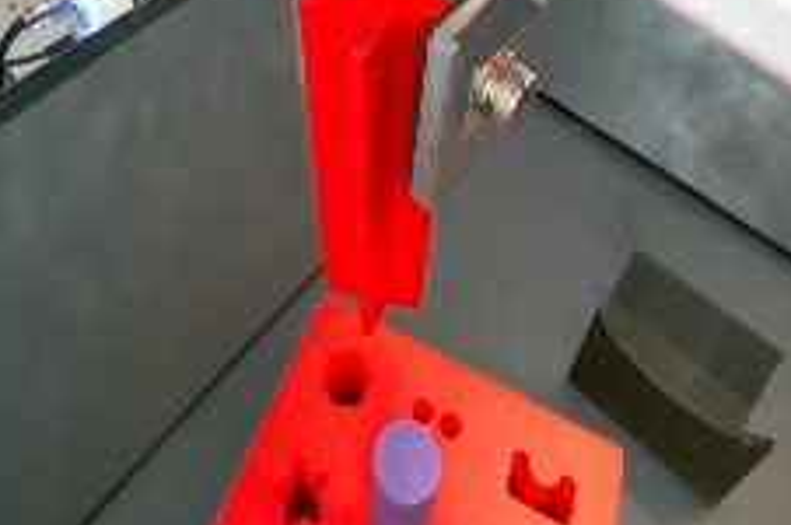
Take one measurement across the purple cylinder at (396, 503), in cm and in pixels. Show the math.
Physical size ≈ 2.6 cm
Edge pixels: (375, 502), (428, 505)
Size in the image = √((428 - 375)² + (505 - 502)²) = 53 px
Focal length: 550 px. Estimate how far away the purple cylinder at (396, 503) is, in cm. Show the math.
Distance = focal length · physical size / size in the image = 550 · 2.6 / 53 = 27.0 cm
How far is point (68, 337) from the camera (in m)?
0.39
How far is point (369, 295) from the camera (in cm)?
17.2
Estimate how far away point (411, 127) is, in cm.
13.7
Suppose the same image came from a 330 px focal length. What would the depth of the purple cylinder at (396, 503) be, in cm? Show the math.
Distance = focal length · physical size / size in the image = 330 · 2.6 / 53 = 16.2 cm
